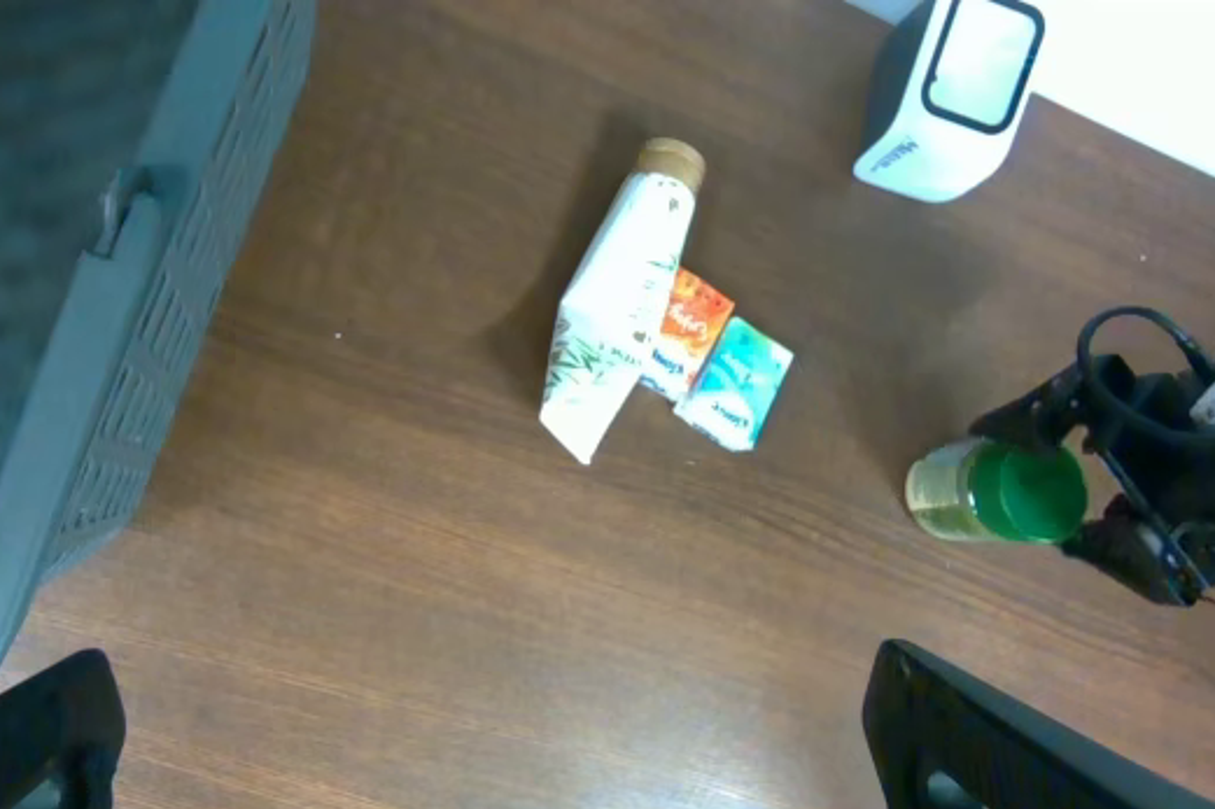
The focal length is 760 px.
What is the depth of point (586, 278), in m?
0.482
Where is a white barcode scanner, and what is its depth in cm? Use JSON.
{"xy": [950, 85], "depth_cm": 51.2}
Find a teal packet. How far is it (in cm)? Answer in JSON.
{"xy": [726, 404], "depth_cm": 48.8}
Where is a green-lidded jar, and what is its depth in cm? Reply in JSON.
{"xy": [992, 490], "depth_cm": 45.0}
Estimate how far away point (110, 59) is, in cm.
45.3
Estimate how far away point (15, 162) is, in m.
0.434
